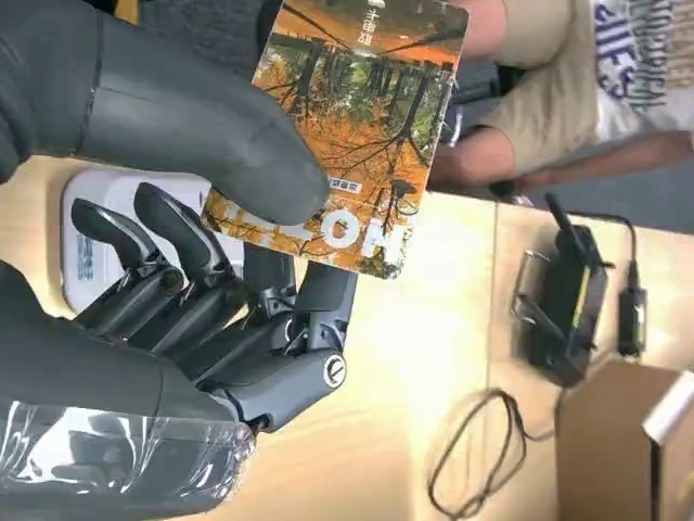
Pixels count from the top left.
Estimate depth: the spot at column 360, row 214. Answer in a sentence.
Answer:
Along the camera's viewing axis, the spot at column 360, row 214 is 12.6 cm out.
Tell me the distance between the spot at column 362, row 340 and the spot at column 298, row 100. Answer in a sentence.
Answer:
The straight-line distance between the spot at column 362, row 340 and the spot at column 298, row 100 is 32.7 cm.
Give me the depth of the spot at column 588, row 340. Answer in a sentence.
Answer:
The estimated depth of the spot at column 588, row 340 from the camera is 57.5 cm.
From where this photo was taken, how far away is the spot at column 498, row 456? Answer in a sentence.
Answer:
The picture puts the spot at column 498, row 456 at a depth of 63.1 cm.
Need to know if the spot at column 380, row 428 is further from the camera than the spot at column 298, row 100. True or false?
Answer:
true
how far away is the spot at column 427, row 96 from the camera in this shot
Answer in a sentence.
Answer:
The spot at column 427, row 96 has a depth from the camera of 12.9 cm.
